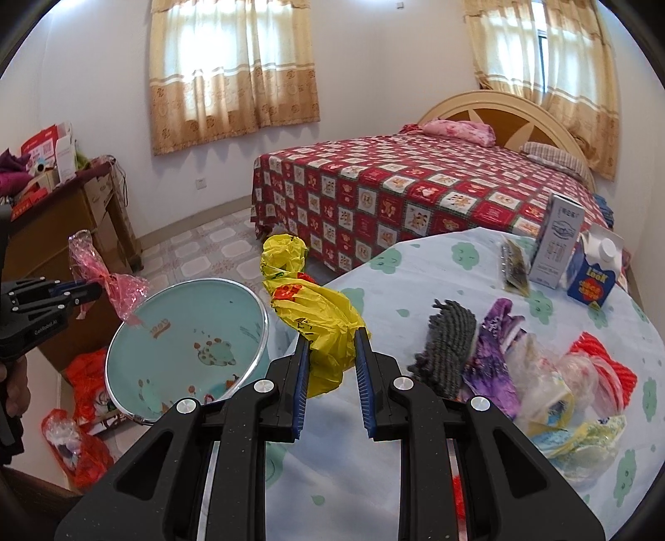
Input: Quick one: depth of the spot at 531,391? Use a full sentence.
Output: From where the picture was taken, the spot at 531,391 is about 0.133 metres away.
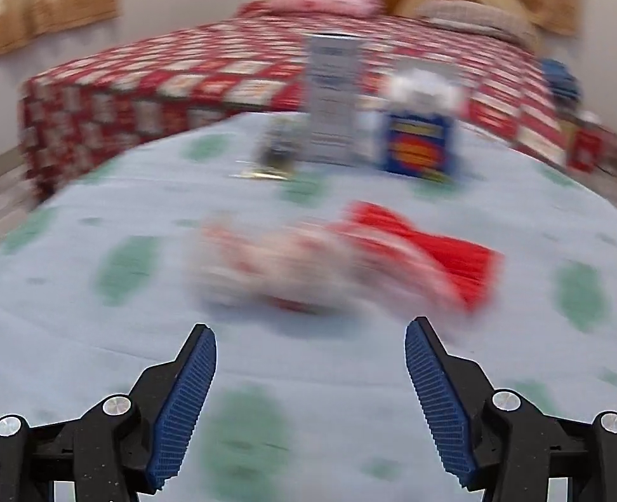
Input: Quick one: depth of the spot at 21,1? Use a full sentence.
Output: From where the picture was taken, the spot at 21,1 is about 1.362 metres away.
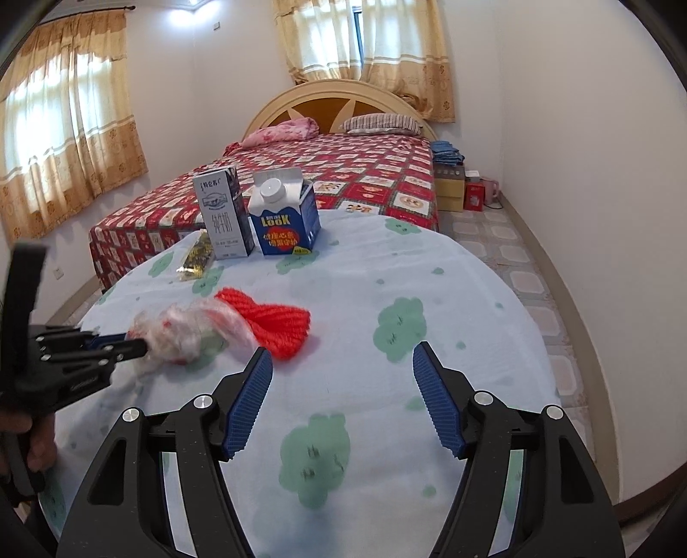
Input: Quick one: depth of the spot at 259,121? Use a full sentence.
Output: From where the picture was taken, the spot at 259,121 is about 2.297 metres away.
